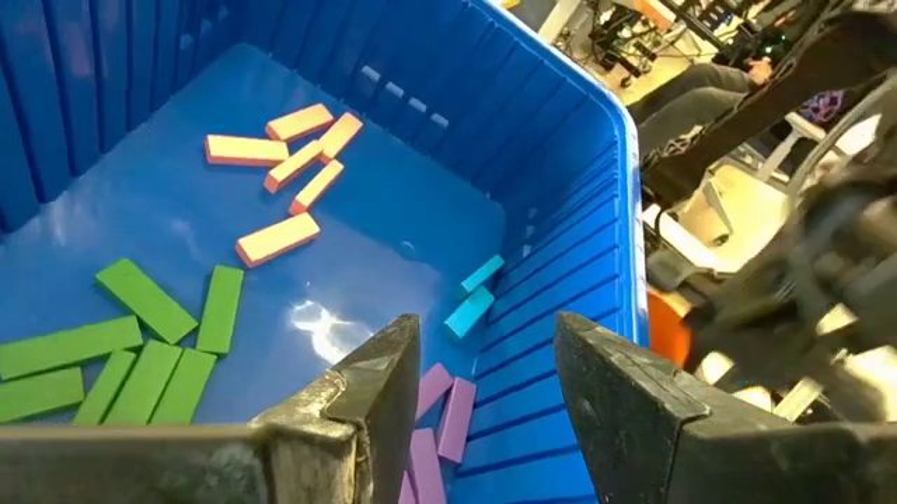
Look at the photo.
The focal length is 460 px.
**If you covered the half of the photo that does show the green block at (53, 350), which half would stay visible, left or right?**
right

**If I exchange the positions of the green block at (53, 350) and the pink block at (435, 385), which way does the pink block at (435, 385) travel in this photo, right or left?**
left

